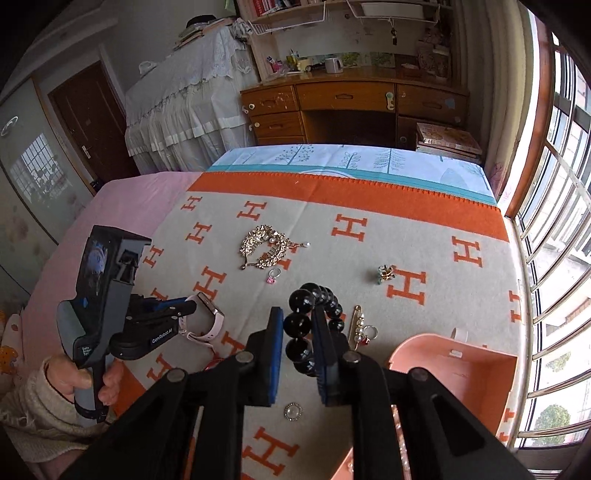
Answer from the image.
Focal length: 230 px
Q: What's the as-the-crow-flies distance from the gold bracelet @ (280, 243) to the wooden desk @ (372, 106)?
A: 932mm
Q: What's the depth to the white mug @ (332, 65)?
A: 837mm
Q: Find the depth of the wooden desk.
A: 841mm
